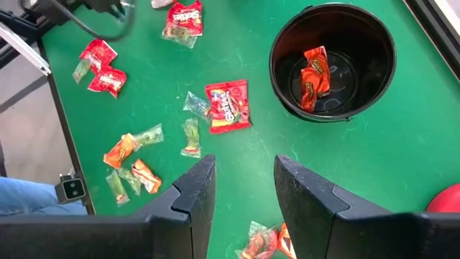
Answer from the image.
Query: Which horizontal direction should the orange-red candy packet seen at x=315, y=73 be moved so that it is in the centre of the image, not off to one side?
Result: Left
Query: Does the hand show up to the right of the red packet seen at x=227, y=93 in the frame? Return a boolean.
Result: True
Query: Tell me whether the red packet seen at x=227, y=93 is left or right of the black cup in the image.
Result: Left
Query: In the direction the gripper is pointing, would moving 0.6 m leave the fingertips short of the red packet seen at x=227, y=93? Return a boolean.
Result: False
